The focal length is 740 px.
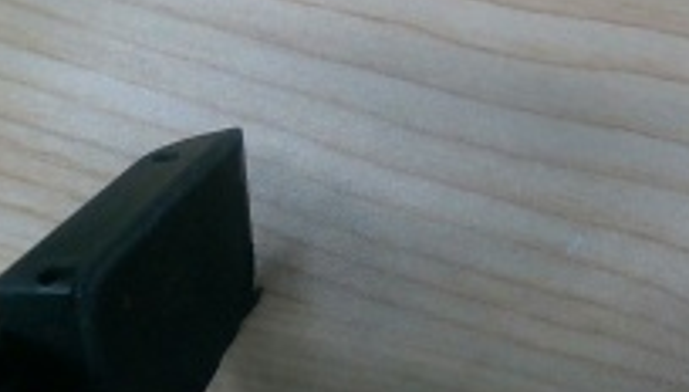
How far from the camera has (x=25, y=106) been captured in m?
0.124

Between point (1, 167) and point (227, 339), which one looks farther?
point (1, 167)

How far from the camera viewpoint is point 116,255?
0.069 metres

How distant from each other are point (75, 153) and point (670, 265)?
0.293ft

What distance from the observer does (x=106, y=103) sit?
0.400 feet

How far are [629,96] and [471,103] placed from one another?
0.025 m

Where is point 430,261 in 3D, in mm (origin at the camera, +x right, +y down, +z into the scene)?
(12, 9, 103)

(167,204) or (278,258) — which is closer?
(167,204)

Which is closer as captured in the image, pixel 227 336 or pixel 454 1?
pixel 227 336

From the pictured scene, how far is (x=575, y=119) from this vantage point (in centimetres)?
10.8

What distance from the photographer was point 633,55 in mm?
111

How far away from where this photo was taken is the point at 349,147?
112 mm

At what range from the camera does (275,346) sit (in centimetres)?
10.2

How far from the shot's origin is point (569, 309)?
0.097 metres

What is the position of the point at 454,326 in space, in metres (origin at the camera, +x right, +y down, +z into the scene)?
(0.015, 0.017, 0.099)

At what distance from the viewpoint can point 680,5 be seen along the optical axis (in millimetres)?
113

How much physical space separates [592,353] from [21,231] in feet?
0.271

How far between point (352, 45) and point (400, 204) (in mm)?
29

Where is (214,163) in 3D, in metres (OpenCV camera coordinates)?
(-0.014, -0.004, 0.086)

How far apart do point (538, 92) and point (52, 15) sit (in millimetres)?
82

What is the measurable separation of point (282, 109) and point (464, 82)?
29 millimetres
